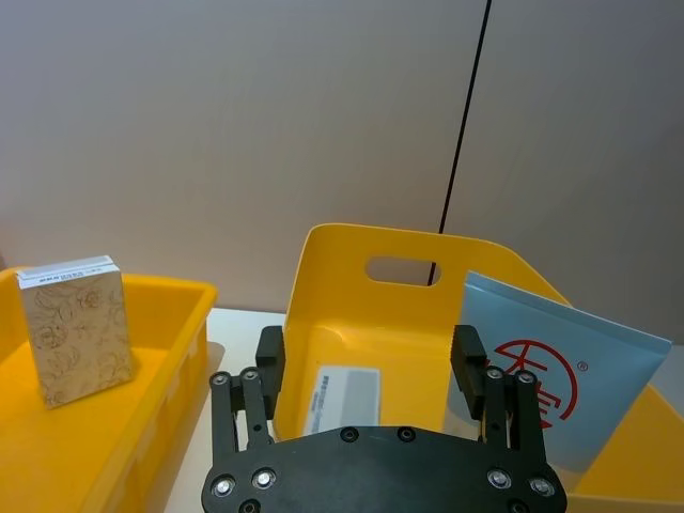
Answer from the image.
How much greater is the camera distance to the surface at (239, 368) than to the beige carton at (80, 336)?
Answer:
About 84 millimetres.
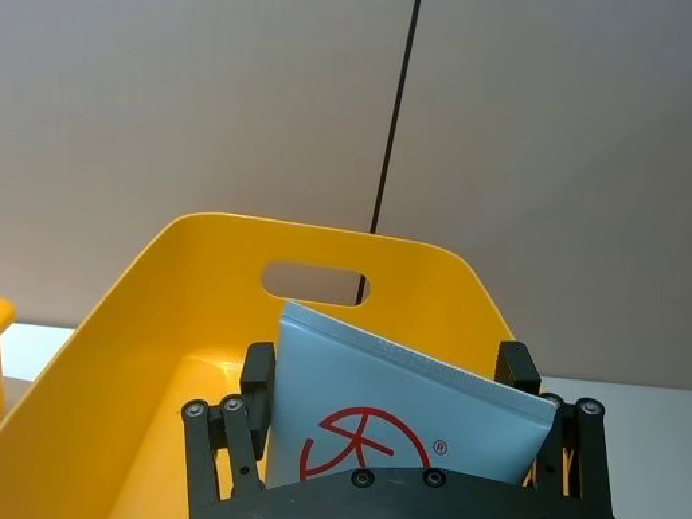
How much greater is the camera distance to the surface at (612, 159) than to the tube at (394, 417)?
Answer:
About 244 millimetres.
